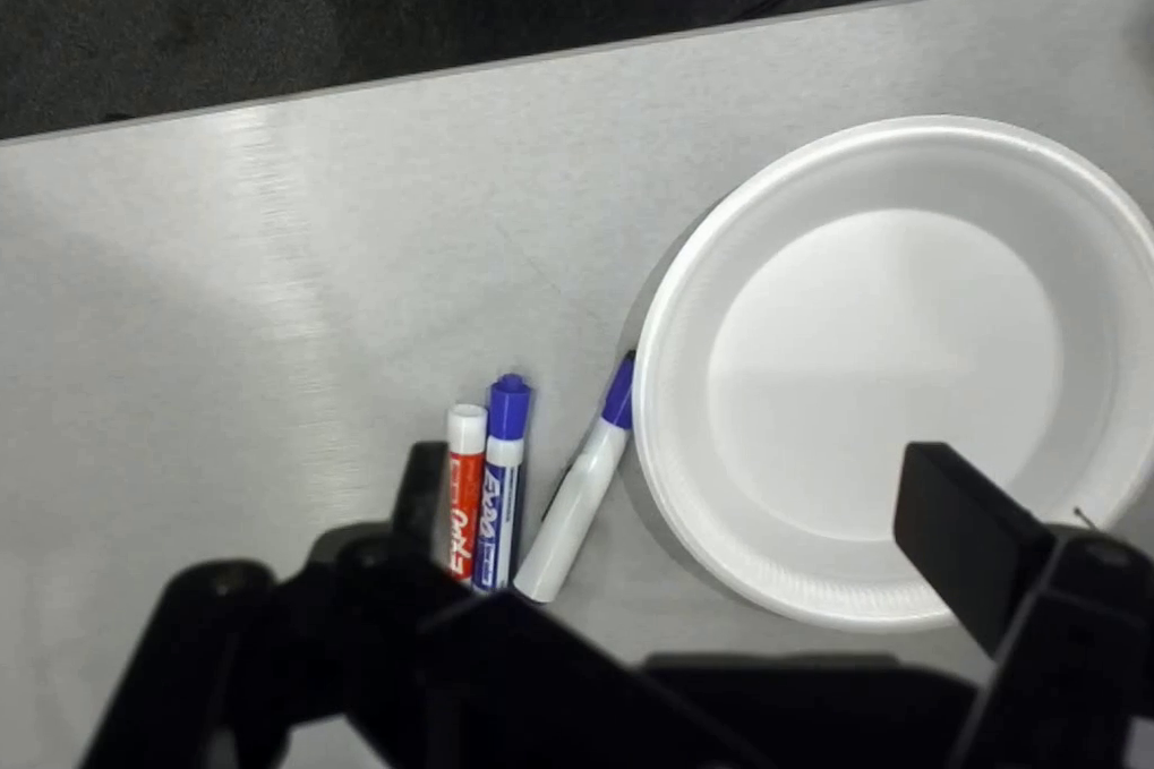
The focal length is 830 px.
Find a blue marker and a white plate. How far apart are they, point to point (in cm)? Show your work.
Blue marker: pixel (509, 391), depth ~ 36.6 cm
White plate: pixel (916, 295), depth ~ 36.1 cm
Difference in the image plane ~ 18.2 cm
Depth difference = 36.6 - 36.1 = 0.5 cm
Total distance = sqrt(difference in the image plane**2 + depth difference**2) = sqrt(18.2**2 + 0.5**2) = 18.2 cm
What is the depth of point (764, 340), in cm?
37.0
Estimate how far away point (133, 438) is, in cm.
39.9
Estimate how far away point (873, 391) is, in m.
0.374
